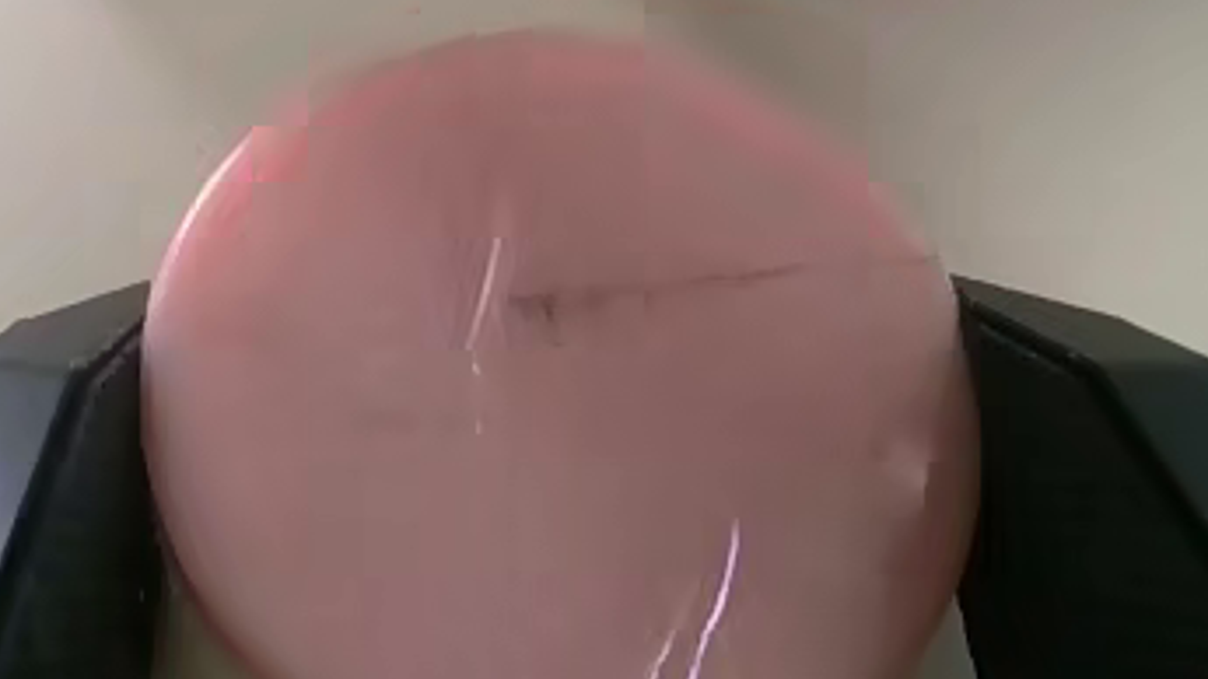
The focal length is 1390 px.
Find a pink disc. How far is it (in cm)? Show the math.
Position in the image: (565, 453)
Edges: (210, 182), (905, 673)
Size in pixels = √((905 - 210)² + (673 - 182)²) = 851 px
Physical size ≈ 5.4 cm
Depth = focal length · physical size / size in pixels = 1390 · 5.4 / 851 = 8.8 cm
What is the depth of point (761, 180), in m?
0.095
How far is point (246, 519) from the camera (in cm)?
8.4
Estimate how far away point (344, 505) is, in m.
0.084
